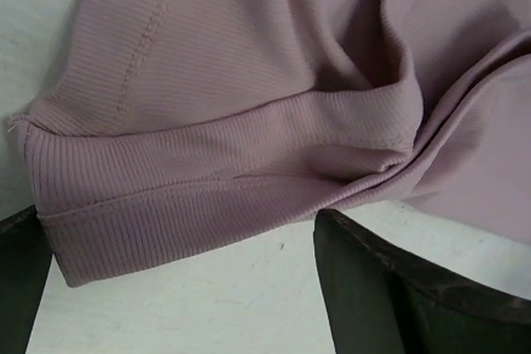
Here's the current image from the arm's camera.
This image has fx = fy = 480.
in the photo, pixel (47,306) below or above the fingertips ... Below.
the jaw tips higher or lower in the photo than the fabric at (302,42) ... Lower.
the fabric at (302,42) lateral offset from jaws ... Right by 39 millimetres.
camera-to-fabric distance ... 154 millimetres.
